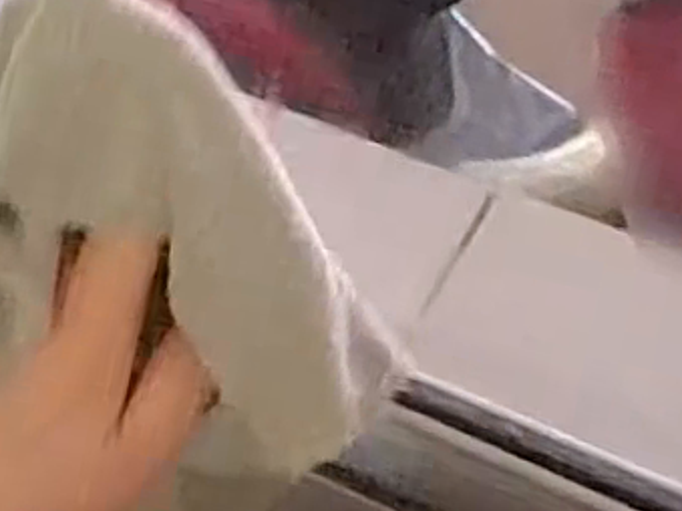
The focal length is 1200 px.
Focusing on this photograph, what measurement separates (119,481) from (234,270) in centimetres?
7.3

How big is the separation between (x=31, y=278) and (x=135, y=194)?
3.6cm

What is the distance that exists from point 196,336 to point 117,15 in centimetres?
9.3

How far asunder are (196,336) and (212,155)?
0.176 ft

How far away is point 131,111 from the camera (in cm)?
32.0

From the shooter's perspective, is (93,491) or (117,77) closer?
(117,77)

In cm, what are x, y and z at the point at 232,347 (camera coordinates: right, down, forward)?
(-3.1, 2.6, 34.4)

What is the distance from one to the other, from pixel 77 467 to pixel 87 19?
0.419 feet

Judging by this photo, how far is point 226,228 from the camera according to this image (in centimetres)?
33.1

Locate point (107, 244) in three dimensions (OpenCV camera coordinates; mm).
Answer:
(-64, -3, 329)

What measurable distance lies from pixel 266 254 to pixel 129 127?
51mm

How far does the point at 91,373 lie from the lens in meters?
0.339

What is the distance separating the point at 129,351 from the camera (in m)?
0.341

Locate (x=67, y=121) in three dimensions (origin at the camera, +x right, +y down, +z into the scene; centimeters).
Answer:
(-7.3, -3.6, 31.7)

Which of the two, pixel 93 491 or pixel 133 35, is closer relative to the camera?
pixel 133 35

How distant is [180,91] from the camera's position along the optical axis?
1.055 feet

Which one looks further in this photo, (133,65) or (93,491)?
(93,491)

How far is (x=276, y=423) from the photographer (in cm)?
35.0

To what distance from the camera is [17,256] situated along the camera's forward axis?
32.1cm

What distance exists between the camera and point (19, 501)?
1.137 ft

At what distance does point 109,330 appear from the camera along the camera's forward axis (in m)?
0.337
